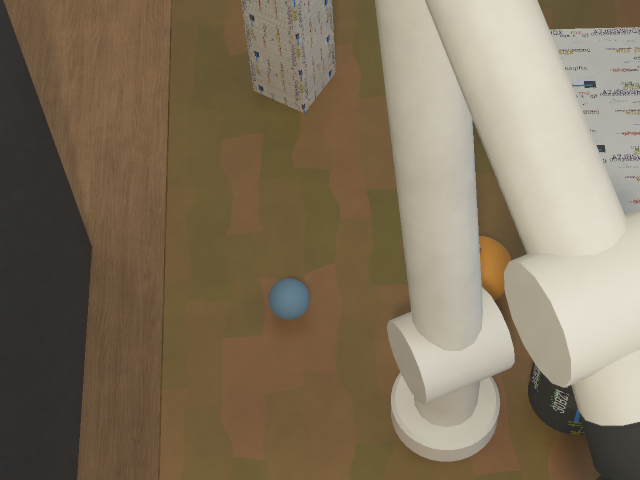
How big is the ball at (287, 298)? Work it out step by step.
Actual size ≈ 4.1 cm
Edges: (271, 290), (307, 308)
Size in the image = √((307 - 271)² + (308 - 290)²) = 40 px
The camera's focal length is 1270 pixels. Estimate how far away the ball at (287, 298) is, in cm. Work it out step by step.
Distance from the camera = focal length · actual size / size in the image = 1270 · 4.1 / 40 = 130.2 cm
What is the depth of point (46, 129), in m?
2.119
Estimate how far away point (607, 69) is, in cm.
148.1
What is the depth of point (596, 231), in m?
0.725
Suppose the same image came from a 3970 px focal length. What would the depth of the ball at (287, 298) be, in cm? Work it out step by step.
Distance from the camera = focal length · actual size / size in the image = 3970 · 4.1 / 40 = 406.9 cm
